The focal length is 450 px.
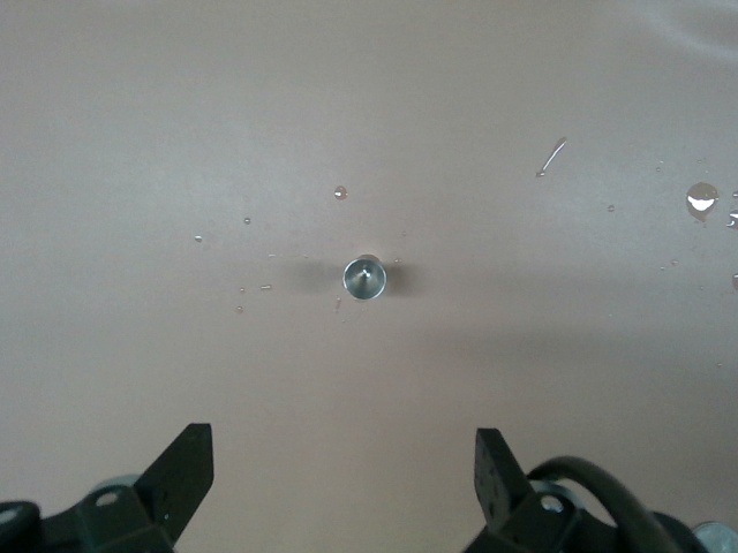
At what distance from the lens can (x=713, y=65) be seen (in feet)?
1.91

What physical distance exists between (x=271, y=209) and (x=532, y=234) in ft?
1.18

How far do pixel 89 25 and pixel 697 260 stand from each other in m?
0.88

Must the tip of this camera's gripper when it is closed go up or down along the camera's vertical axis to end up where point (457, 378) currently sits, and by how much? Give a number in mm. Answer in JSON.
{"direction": "down", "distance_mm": 77}

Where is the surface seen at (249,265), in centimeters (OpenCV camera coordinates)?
(-17.2, -2.2, 62.5)

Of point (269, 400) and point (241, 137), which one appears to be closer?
point (241, 137)

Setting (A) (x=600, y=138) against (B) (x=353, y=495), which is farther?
(B) (x=353, y=495)

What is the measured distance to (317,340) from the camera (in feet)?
2.09

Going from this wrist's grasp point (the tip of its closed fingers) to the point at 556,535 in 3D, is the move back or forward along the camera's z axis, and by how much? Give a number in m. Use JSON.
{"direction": "back", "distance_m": 0.070}

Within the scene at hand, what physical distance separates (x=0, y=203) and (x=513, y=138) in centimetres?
71.4

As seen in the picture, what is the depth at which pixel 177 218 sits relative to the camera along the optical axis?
618 millimetres

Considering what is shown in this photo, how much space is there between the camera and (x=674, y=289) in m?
0.62

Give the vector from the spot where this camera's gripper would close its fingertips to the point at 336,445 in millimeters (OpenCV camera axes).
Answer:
(-43, 179, 492)

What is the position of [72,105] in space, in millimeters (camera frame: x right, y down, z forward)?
(-408, -239, 601)

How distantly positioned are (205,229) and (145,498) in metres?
0.55

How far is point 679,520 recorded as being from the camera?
66.2cm

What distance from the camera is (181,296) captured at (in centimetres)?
63.2

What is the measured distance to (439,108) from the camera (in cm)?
59.4

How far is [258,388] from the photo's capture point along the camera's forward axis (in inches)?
25.48

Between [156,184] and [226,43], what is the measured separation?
212mm

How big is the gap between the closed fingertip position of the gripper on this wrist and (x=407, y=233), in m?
0.47

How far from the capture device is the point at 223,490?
66.8 cm

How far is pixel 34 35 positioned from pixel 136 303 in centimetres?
37.9

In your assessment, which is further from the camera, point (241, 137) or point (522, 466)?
point (522, 466)

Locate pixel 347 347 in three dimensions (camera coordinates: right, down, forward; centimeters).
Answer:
(-3.5, 9.4, 63.7)
